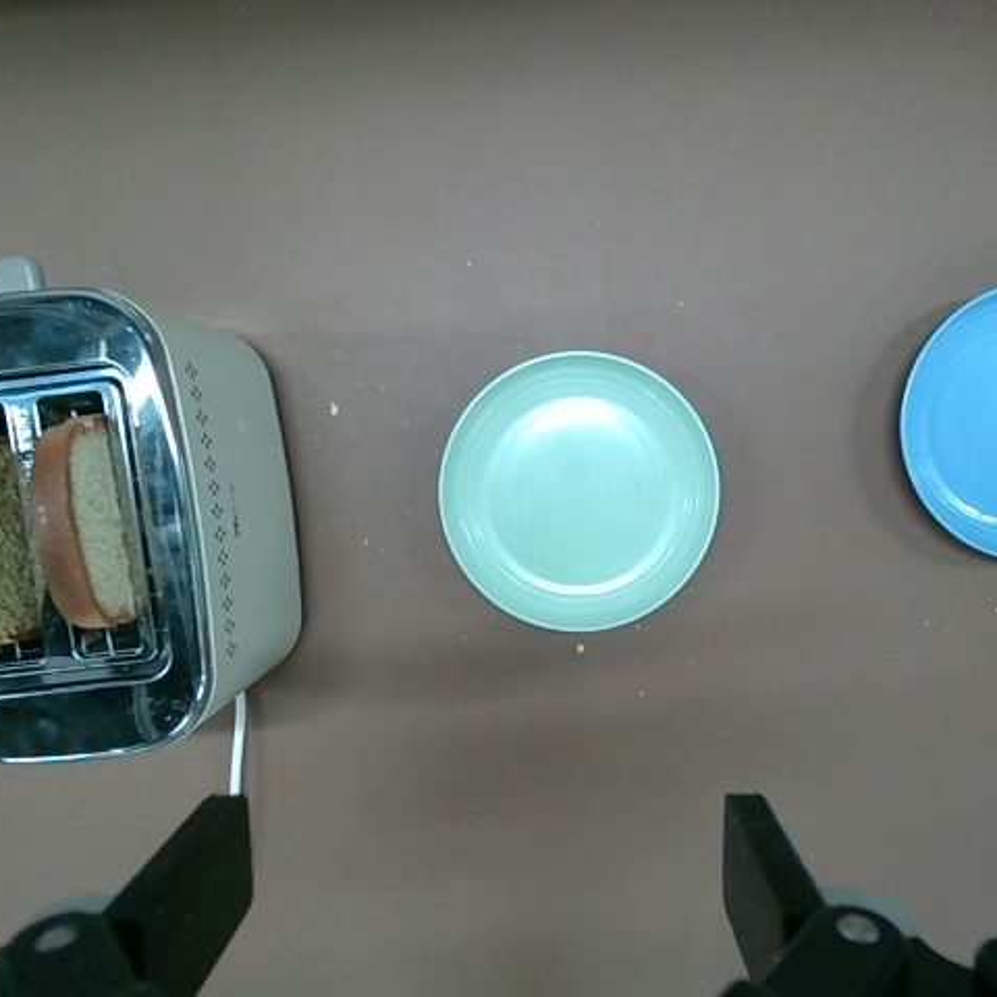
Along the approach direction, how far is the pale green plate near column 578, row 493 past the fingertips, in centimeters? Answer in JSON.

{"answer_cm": 42.8}

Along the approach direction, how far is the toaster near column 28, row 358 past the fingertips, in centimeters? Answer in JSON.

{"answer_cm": 25.5}

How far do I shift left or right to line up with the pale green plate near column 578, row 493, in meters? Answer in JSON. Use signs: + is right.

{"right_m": 0.037}

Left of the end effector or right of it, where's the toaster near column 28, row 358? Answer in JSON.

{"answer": "left"}

